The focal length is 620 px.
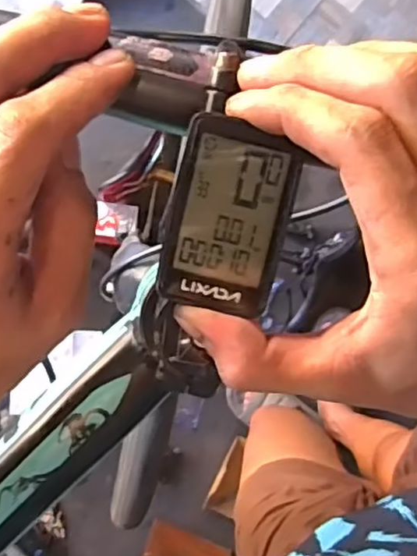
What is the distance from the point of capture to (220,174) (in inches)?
8.21

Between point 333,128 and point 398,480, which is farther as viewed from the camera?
point 398,480

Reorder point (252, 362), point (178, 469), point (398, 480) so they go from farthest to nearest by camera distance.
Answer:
1. point (178, 469)
2. point (398, 480)
3. point (252, 362)

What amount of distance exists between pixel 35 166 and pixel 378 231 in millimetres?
105

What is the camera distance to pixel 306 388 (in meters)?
0.216

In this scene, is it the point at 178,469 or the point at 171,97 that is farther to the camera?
the point at 178,469

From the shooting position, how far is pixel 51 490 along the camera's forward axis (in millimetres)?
295

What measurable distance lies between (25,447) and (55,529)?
1.359 m

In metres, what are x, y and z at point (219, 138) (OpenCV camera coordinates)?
(0.004, -0.046, 0.208)

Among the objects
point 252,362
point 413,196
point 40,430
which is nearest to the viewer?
point 413,196

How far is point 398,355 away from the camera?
8.10 inches

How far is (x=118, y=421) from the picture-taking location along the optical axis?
0.291m

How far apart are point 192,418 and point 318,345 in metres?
1.240

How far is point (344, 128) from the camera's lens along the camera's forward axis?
181 mm

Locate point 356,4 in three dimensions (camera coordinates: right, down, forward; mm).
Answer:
(329, -608, 1391)

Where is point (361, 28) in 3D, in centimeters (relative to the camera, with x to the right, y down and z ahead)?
(34.4, -56.2, 141.0)

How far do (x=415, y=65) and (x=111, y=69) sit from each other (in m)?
0.096

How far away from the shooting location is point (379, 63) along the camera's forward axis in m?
0.183

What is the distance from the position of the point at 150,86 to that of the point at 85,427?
157mm

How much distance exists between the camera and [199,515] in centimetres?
149.2

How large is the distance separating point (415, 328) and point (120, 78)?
0.127 metres

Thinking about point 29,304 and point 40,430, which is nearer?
point 29,304

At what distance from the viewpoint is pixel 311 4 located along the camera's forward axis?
4.605ft
